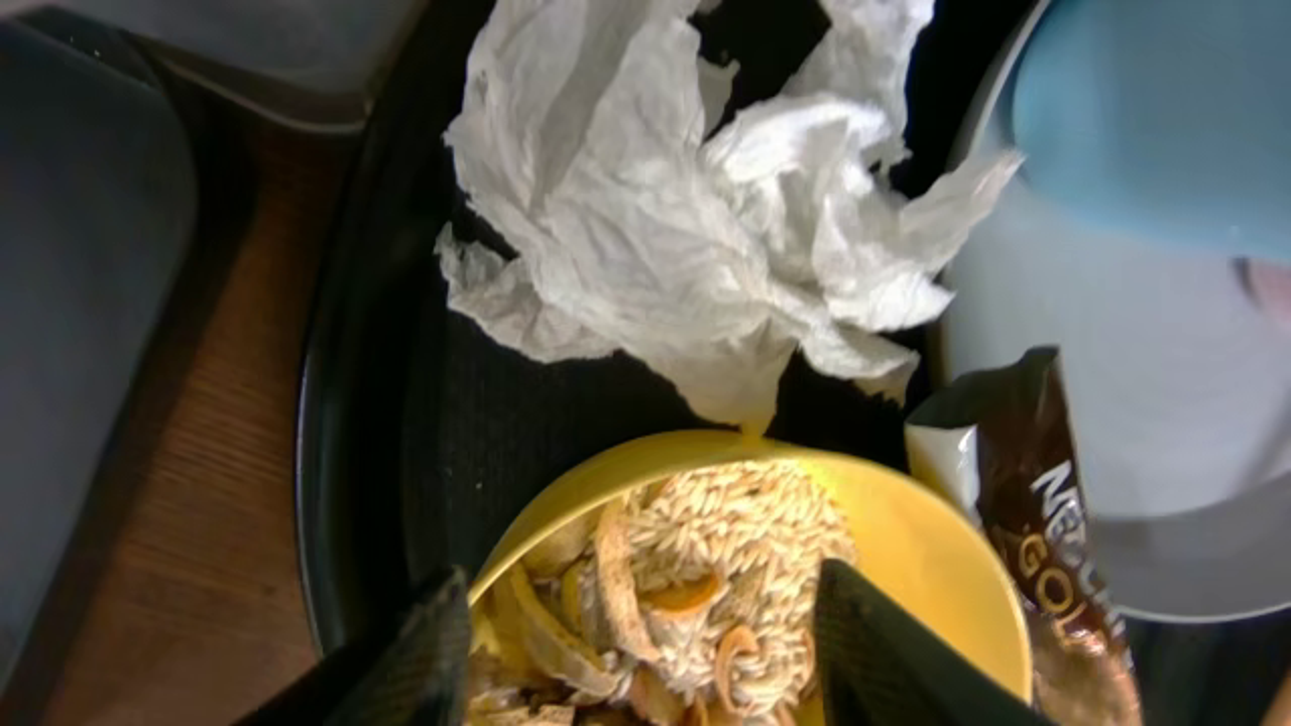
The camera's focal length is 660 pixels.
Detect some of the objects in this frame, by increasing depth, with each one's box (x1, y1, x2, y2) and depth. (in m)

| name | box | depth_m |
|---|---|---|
| crumpled white tissue | [438, 0, 1019, 432] | 0.102 |
| light blue cup | [1011, 0, 1291, 262] | 0.103 |
| crumpled white tissue | [785, 0, 934, 167] | 0.110 |
| gray plastic container | [0, 22, 196, 690] | 0.123 |
| brown coffee sachet | [906, 349, 1142, 726] | 0.125 |
| black tray | [297, 0, 1029, 651] | 0.145 |
| white bowl | [940, 2, 1291, 621] | 0.178 |

